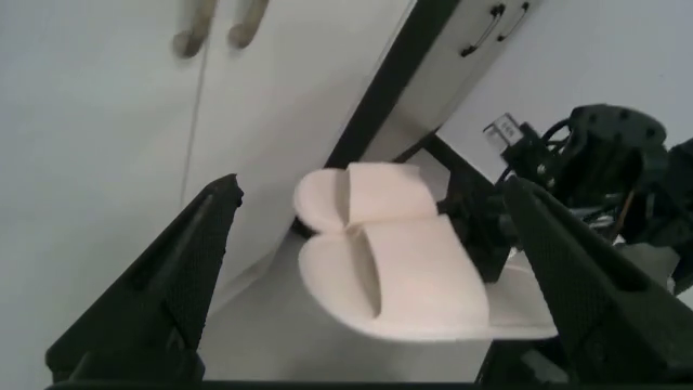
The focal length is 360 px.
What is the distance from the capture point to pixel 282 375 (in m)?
0.713

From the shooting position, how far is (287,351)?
74.4cm

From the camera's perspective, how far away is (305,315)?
0.816 metres

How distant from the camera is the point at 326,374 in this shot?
29.18 inches
